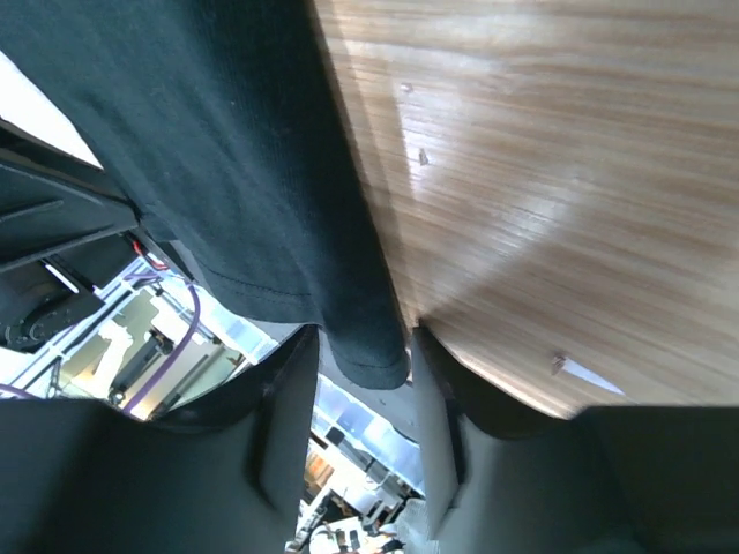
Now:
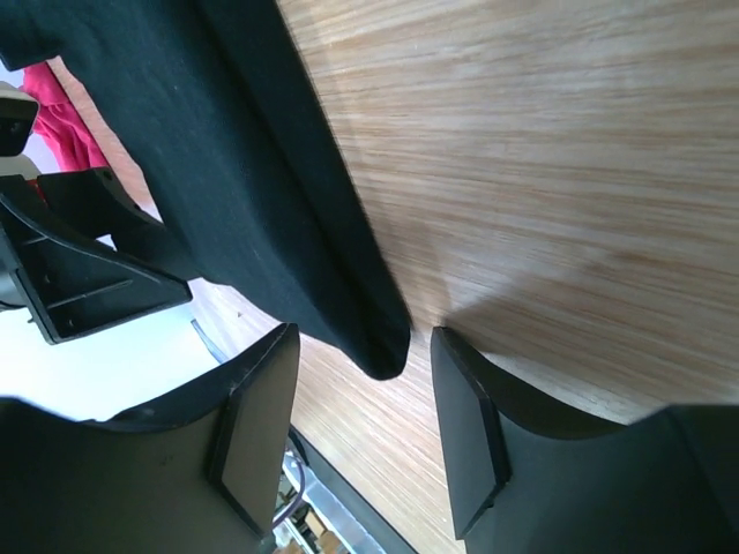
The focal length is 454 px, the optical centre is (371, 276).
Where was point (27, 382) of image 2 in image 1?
out of view
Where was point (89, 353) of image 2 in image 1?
out of view
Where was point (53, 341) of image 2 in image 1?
out of view
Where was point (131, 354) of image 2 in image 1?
out of view
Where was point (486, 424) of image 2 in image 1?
on the gripper
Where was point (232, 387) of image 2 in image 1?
on the gripper
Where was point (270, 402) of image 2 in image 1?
on the gripper
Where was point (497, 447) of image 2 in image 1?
on the gripper
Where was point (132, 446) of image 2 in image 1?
on the gripper
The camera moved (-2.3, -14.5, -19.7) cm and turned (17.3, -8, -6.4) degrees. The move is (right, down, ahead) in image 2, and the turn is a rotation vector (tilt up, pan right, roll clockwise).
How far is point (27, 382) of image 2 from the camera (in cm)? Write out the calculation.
Same point in image 1: out of view, so can't triangulate
Depth by eye ≈ 73.8 cm
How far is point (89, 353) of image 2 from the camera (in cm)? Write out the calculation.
Same point in image 1: out of view, so can't triangulate
Depth by eye ≈ 78.6 cm
